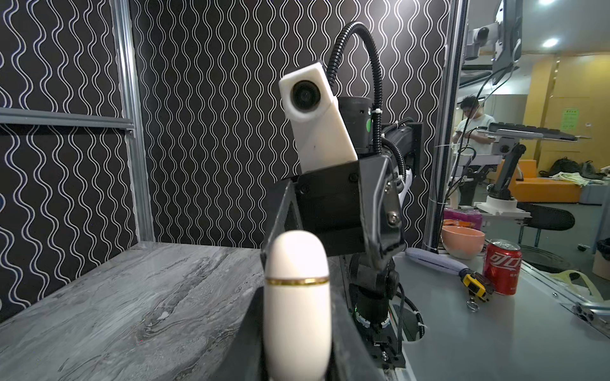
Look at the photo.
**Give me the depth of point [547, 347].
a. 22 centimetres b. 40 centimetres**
b. 40 centimetres

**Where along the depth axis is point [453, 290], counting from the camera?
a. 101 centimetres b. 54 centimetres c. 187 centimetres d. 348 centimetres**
b. 54 centimetres

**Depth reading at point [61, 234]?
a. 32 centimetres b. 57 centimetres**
b. 57 centimetres

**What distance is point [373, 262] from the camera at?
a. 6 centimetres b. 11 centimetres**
b. 11 centimetres

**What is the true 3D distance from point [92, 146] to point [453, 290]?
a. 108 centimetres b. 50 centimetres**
a. 108 centimetres

